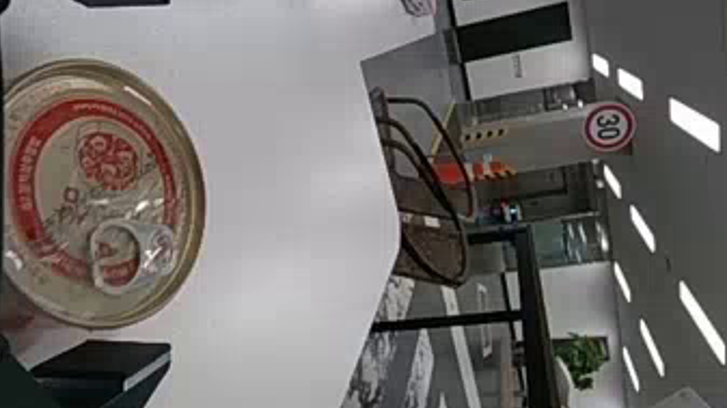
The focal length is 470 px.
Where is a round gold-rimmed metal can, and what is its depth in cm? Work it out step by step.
Pixel: (100, 160)
Endpoints: (105, 63), (105, 327)
Apparent span = 327 - 63 = 264 px
Actual span ≈ 7.4 cm
Distance from the camera = focal length · actual span / apparent span = 470 · 7.4 / 264 = 13.2 cm
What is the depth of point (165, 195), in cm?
15.2
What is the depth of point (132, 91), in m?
0.14
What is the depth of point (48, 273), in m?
0.11
